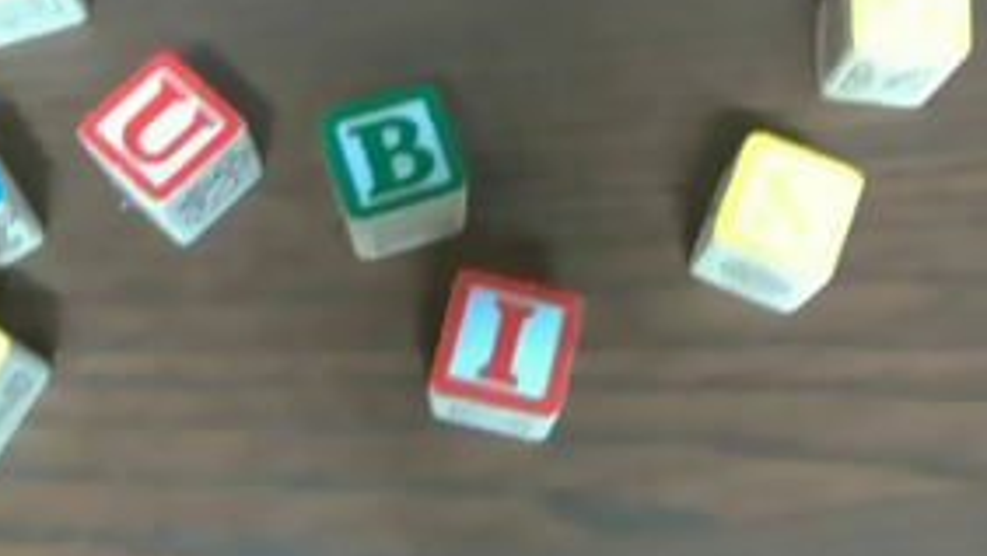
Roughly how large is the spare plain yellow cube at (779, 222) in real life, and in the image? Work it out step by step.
True size ≈ 3.9 cm
Endpoints: (749, 299), (807, 153)
Apparent size = sqrt((807 - 749)^2 + (299 - 153)^2) = 157 px
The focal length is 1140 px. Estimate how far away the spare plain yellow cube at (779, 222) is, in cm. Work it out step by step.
Distance = focal length * true size / apparent size = 1140 * 3.9 / 157 = 28.3 cm
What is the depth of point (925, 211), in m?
0.304
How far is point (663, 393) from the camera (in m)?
0.289
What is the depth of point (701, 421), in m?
0.287
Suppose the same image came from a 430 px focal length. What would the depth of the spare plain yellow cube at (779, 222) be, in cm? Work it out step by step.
Distance = focal length * true size / apparent size = 430 * 3.9 / 157 = 10.7 cm
